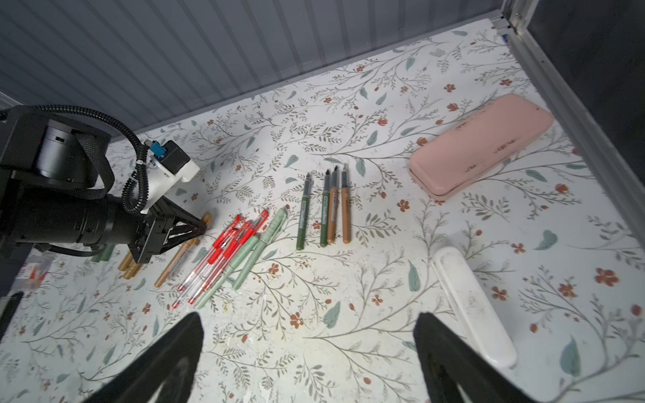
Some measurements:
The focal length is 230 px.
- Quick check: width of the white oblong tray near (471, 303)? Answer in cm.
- 3.4 cm or so.
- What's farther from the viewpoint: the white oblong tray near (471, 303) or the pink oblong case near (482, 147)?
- Probably the pink oblong case.
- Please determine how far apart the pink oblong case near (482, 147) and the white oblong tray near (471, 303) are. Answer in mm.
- ~180 mm
